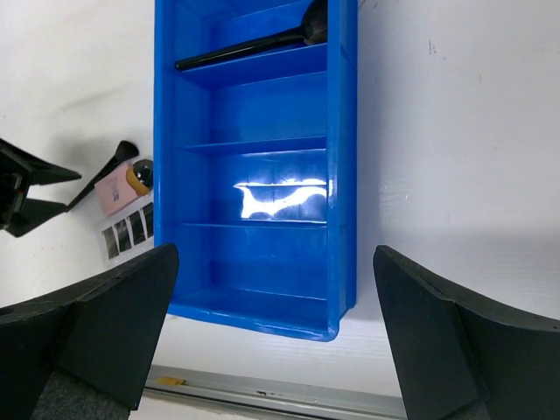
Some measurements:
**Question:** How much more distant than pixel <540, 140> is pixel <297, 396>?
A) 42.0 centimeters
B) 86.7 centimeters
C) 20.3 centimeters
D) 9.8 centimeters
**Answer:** D

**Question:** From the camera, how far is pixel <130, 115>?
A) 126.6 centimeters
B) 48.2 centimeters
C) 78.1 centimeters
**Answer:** B

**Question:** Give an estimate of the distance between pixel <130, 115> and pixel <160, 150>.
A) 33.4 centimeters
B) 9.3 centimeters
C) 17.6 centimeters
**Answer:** C

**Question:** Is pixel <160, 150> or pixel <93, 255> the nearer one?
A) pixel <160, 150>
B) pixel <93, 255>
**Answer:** A

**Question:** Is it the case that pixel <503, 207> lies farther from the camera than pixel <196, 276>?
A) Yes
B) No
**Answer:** B

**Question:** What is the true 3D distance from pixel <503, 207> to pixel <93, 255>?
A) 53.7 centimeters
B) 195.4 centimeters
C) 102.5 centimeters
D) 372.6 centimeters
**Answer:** A

